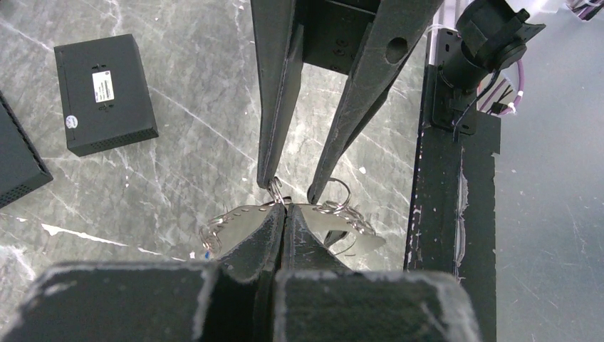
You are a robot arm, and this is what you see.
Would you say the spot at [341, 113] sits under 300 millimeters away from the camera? yes
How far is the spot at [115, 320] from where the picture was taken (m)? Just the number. 0.030
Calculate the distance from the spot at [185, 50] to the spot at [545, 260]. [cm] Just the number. 59.0
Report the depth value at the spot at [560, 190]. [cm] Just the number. 45.0
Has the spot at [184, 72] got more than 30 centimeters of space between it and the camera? yes
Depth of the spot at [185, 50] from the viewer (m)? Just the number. 0.462
